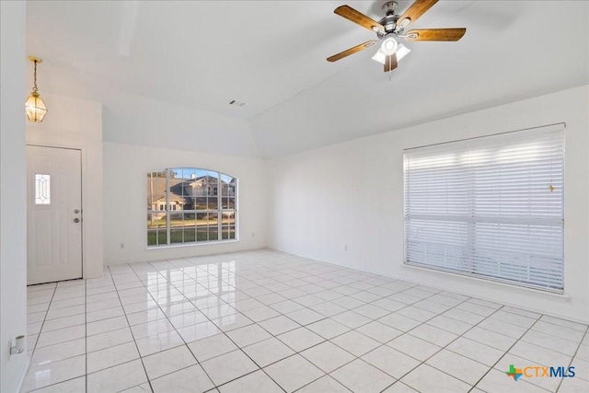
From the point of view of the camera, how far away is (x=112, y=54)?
3383 millimetres

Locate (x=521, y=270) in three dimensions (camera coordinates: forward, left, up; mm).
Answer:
(3250, -2771, -899)

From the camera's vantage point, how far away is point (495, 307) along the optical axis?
10.8ft

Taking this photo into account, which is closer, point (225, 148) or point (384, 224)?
point (384, 224)

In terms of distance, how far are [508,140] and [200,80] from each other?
433cm

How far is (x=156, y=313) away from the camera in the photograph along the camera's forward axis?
310 centimetres

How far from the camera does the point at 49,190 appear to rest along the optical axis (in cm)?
423

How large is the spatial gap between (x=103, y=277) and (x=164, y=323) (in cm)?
249

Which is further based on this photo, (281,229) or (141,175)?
(281,229)

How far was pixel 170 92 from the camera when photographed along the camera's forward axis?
4.49 meters

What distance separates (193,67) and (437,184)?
3937 millimetres

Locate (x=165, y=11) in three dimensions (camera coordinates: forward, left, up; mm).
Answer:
(2650, 1288, 1843)

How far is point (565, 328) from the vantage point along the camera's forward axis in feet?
9.07

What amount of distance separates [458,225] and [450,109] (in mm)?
1647

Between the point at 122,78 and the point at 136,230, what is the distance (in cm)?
308

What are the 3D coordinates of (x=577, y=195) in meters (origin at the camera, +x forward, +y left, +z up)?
(2.88, -3.07, 0.01)

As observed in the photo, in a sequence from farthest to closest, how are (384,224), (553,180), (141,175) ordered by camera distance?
(141,175), (384,224), (553,180)

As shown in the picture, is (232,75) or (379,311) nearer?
(379,311)

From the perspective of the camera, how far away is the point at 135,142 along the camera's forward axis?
18.2 ft

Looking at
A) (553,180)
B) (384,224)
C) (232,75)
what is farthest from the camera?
(384,224)

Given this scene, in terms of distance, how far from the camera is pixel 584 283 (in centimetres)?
283

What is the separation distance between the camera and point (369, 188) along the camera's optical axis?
16.1 ft

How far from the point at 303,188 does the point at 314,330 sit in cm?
403
